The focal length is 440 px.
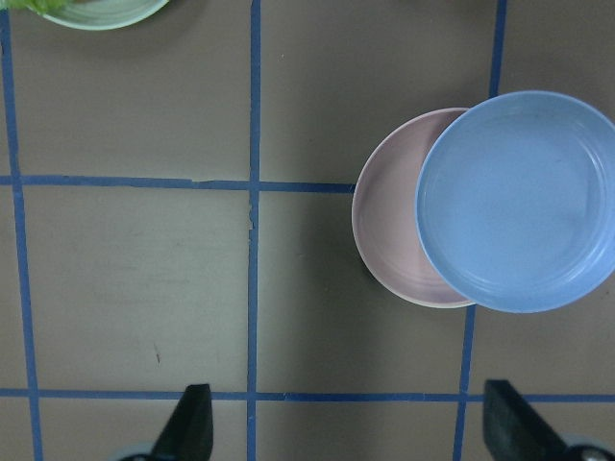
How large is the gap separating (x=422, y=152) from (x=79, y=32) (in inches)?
14.09

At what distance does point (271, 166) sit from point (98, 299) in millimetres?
235

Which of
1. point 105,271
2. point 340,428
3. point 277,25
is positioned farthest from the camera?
point 340,428

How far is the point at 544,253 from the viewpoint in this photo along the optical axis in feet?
1.482

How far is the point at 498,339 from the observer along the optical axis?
19.77 inches

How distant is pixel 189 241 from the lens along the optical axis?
0.470m

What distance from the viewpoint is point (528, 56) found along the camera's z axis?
1.471 feet

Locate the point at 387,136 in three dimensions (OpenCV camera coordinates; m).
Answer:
(0.073, -0.089, 0.426)

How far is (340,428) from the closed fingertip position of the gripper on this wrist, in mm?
392

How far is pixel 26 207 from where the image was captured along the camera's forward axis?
45.8cm

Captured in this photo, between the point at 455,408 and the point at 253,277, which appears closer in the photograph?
the point at 253,277

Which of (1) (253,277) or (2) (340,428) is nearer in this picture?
(1) (253,277)

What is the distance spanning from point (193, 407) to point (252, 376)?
1.265ft

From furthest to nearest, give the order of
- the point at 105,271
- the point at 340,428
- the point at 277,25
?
the point at 340,428 → the point at 105,271 → the point at 277,25

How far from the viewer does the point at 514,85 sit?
17.89 inches

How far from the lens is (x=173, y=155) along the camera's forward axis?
1.489 ft

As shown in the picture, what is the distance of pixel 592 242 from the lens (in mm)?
434

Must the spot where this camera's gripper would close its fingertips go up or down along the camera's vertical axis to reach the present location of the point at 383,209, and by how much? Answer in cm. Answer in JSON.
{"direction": "up", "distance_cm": 7.9}

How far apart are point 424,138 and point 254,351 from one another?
0.290 m

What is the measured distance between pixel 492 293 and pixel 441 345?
0.086 meters

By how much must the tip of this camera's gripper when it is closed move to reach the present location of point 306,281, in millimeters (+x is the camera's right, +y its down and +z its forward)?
(-18, -2, 321)

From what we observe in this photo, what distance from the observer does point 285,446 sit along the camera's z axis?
1.682 feet

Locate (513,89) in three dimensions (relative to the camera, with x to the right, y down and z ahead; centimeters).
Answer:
(20.7, -14.4, 45.6)

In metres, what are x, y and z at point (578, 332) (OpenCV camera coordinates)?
(0.303, 0.117, 0.505)

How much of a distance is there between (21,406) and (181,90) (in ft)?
1.293

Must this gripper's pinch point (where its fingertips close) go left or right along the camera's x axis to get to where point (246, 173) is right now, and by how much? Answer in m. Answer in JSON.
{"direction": "left", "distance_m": 0.079}

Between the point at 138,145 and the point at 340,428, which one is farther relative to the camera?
the point at 340,428
